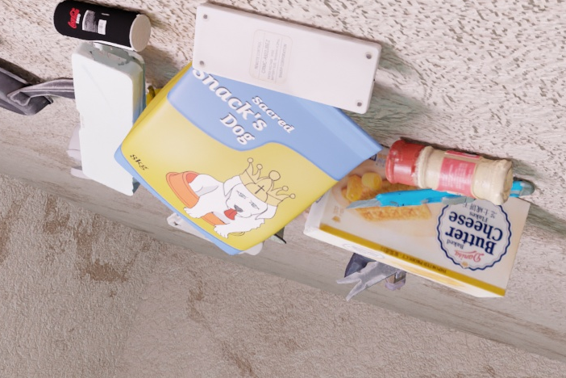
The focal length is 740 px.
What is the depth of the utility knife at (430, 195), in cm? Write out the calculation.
Edge pixels: (350, 203), (535, 187)
Real size across the view ≈ 17.6 cm
Apparent size = √((535 − 350)² + (203 − 187)²) = 186 px
Depth = focal length × real size ÷ apparent size = 740 × 17.6 ÷ 186 = 70.0 cm
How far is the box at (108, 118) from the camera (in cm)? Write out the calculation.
Edge pixels: (105, 44), (118, 192)
Real size across the view ≈ 15.0 cm
Apparent size = √((118 − 105)² + (192 − 44)²) = 149 px
Depth = focal length × real size ÷ apparent size = 740 × 15.0 ÷ 149 = 74.5 cm
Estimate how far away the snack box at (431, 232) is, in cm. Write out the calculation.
Edge pixels: (315, 202), (515, 260)
Real size across the view ≈ 21.3 cm
Apparent size = √((515 − 315)² + (260 − 202)²) = 208 px
Depth = focal length × real size ÷ apparent size = 740 × 21.3 ÷ 208 = 75.8 cm
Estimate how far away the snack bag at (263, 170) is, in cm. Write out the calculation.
Edge pixels: (167, 84), (311, 204)
Real size across the view ≈ 16.1 cm
Apparent size = √((311 − 167)² + (204 − 84)²) = 187 px
Depth = focal length × real size ÷ apparent size = 740 × 16.1 ÷ 187 = 63.7 cm
